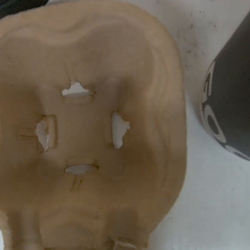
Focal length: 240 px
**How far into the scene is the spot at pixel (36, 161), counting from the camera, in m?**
about 0.143 m

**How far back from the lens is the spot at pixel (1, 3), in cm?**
about 13.6 cm

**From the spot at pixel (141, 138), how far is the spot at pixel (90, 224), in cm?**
about 4.5 cm

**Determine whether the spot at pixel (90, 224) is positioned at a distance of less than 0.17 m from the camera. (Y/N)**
Y

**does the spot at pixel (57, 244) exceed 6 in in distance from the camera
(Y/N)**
N

